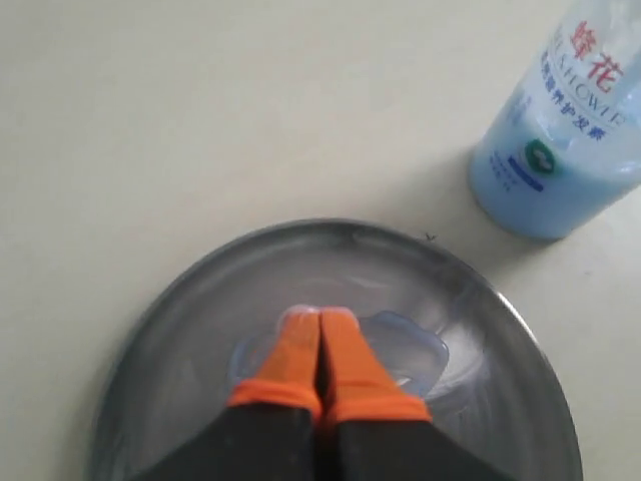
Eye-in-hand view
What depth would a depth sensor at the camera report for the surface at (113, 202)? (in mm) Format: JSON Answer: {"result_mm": 330}
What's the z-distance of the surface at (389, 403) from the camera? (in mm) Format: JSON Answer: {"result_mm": 79}
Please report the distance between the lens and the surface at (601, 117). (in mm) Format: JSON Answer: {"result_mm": 222}
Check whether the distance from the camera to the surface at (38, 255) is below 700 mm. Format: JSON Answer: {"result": true}
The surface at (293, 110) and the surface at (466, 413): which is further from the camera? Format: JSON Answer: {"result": "surface at (293, 110)"}
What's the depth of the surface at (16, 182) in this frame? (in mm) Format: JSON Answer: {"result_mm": 332}
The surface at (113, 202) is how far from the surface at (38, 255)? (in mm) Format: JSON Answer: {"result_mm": 55}
